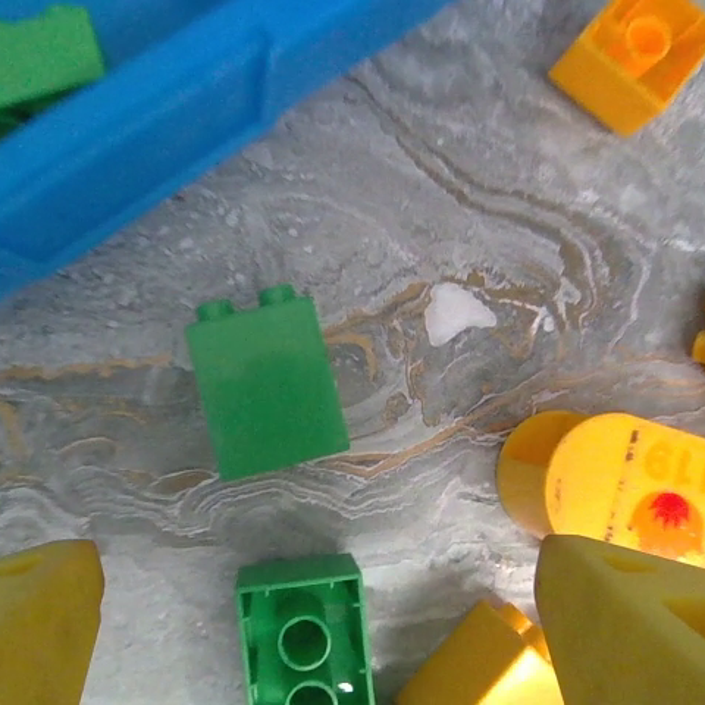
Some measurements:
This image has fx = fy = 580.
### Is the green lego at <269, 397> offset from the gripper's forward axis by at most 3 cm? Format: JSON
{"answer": true}

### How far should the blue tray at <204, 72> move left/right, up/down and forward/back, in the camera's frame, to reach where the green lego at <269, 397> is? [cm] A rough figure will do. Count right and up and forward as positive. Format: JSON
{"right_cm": 1, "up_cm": -7, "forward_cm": 2}

